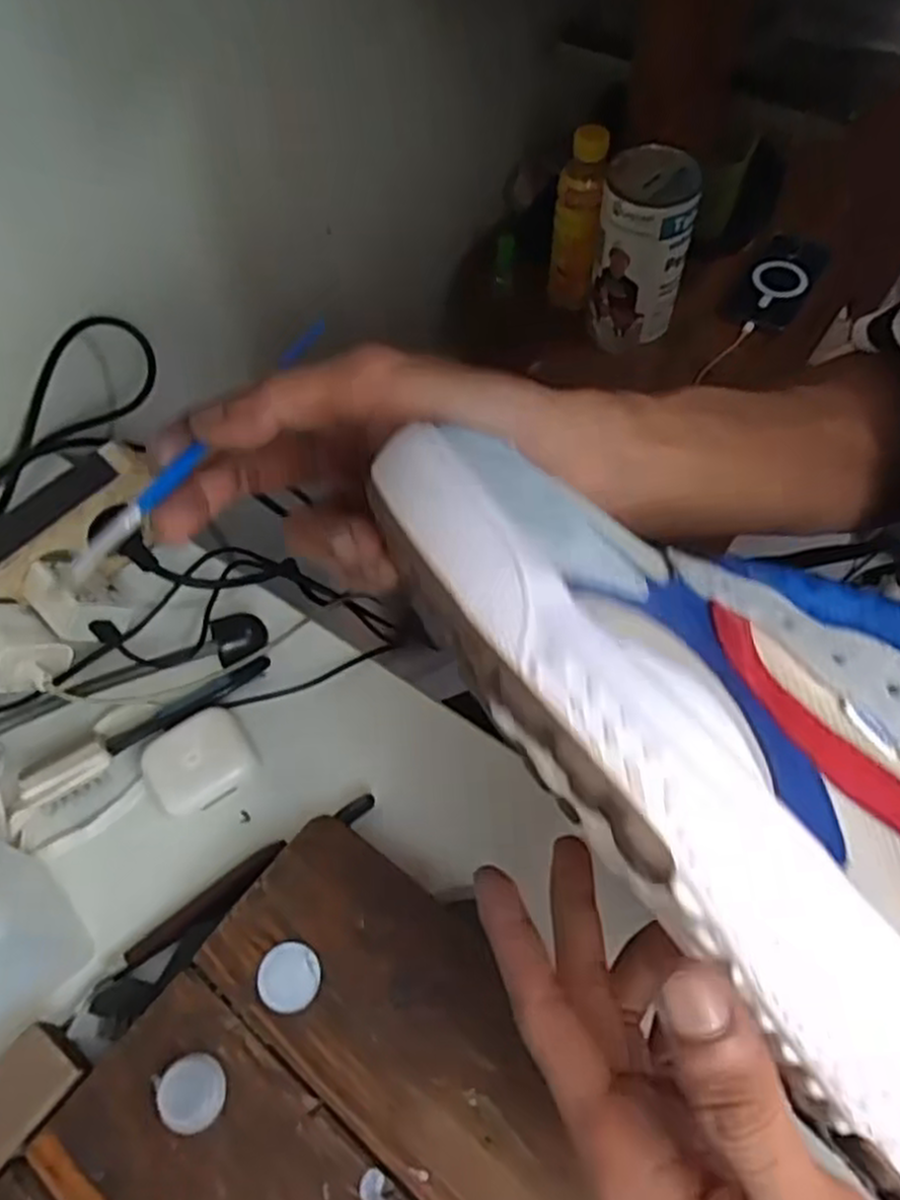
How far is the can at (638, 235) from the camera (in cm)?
77.0
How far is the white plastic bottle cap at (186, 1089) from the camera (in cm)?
32.9
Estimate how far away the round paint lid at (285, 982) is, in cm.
34.9
